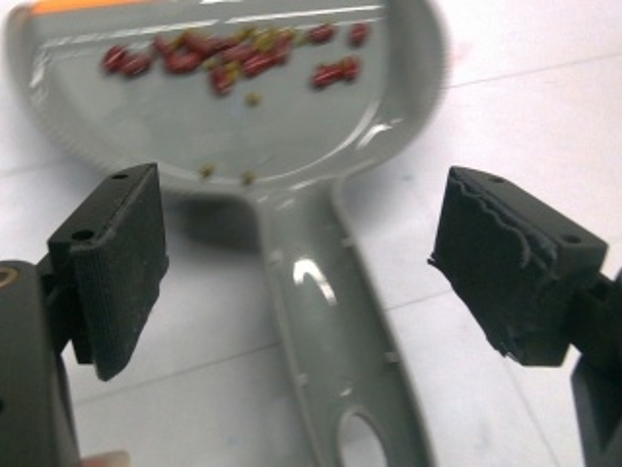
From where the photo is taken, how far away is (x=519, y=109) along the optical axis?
8.16 inches

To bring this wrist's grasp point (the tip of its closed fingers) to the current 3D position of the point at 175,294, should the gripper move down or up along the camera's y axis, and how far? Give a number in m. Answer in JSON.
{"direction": "down", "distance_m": 0.026}

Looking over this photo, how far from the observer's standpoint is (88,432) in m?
0.122

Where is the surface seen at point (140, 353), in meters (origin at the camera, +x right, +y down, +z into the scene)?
(-0.056, 0.040, 0.135)

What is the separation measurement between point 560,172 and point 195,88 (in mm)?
166

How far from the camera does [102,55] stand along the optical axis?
0.610 ft

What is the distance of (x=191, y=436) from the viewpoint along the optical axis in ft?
0.414

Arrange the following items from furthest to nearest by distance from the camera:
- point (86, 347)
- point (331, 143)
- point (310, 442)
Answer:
point (331, 143)
point (310, 442)
point (86, 347)

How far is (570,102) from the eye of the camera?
0.701ft

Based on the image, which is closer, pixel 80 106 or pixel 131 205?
pixel 131 205

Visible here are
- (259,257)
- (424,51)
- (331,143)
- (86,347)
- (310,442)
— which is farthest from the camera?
(424,51)

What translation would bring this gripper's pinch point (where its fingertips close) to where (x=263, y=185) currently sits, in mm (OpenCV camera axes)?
(-15, -14, 59)

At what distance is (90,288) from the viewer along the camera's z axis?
0.073 m

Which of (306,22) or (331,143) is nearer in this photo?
(331,143)

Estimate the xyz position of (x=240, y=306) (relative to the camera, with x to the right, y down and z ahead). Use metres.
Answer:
(-0.025, 0.026, 0.147)

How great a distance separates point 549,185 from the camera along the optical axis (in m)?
0.189

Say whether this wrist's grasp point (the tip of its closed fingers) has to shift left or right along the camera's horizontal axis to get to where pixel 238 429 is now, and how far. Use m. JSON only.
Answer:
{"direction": "left", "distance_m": 0.018}

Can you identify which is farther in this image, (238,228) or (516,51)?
(516,51)

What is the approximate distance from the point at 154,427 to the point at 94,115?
0.127 m

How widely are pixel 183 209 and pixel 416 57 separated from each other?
5.26 inches

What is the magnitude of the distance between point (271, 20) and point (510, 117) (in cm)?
12.4

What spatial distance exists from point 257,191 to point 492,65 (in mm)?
142

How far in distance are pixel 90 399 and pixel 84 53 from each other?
151mm

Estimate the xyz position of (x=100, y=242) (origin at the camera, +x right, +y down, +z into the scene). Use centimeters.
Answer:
(-3.8, 0.2, 7.3)

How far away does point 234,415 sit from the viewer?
0.131m

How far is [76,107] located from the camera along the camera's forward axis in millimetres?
172

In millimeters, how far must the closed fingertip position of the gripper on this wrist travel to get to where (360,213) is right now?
68
